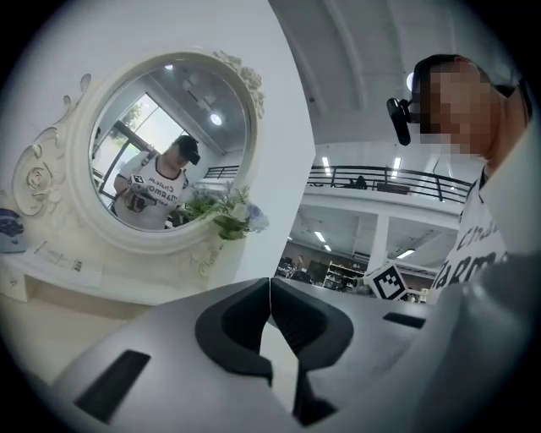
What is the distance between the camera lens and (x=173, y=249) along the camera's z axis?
0.288m

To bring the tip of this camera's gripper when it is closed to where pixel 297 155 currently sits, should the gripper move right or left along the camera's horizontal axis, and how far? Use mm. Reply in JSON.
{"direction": "right", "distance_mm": 181}

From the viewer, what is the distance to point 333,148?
4080 millimetres

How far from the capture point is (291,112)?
65.1 centimetres

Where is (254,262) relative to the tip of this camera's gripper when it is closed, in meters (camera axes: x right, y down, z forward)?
(-0.079, 0.179, 0.517)

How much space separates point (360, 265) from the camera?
13.978 ft

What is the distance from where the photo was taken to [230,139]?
411 millimetres

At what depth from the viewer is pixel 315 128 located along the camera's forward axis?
3790mm

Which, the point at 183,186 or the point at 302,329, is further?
the point at 183,186

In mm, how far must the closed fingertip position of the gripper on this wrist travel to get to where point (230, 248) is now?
273

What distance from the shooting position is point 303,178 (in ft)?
3.143

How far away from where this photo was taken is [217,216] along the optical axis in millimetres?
324

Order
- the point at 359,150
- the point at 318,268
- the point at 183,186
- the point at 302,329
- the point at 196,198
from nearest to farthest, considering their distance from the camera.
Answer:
1. the point at 302,329
2. the point at 183,186
3. the point at 196,198
4. the point at 359,150
5. the point at 318,268

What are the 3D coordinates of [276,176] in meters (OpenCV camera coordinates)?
(0.042, -0.213, 0.650)

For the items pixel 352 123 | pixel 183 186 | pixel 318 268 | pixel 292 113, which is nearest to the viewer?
pixel 183 186

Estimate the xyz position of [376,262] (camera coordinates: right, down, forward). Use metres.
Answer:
(1.809, 0.767, 1.709)

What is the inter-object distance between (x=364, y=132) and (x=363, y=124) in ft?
0.862

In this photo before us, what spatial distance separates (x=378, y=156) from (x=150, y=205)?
17.523ft

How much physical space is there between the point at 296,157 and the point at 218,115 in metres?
0.570

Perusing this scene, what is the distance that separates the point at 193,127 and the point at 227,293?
0.438 meters

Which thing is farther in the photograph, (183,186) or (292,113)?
(292,113)

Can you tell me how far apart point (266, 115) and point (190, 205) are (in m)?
0.506

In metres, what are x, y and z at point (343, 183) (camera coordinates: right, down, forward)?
(1.887, -0.859, 2.909)

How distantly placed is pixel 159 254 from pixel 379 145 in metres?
5.327

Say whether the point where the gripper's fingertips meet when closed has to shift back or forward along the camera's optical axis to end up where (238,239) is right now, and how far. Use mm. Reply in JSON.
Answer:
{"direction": "forward", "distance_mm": 246}

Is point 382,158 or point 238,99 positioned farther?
point 382,158

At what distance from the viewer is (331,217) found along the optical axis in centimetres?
322.7
